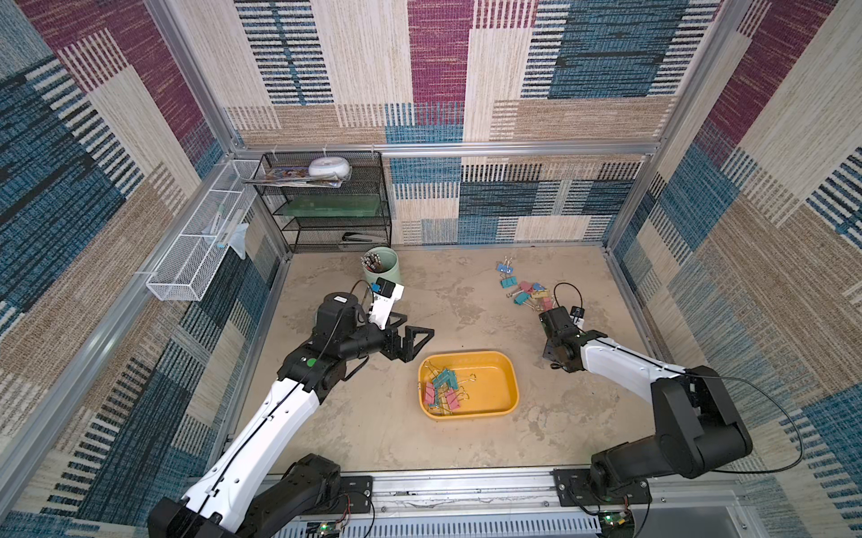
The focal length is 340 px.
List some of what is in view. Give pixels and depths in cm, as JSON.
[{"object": "yellow binder clip", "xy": [445, 409], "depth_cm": 84.7}, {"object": "yellow storage tray", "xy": [494, 392], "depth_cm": 89.1}, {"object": "pens in cup", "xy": [371, 261], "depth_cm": 95.4}, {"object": "mint green pen cup", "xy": [389, 271], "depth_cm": 96.3}]
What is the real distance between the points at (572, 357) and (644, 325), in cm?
56.0
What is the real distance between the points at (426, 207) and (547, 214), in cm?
42.0
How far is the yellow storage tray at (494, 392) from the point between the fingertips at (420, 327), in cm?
31.6
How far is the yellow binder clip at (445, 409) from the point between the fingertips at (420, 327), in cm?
25.9
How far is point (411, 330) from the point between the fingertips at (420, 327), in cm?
10.1
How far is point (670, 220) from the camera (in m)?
0.956
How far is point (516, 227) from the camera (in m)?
1.217
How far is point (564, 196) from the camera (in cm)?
112.0
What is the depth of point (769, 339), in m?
0.680
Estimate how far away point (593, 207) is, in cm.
115.2
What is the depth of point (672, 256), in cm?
95.5
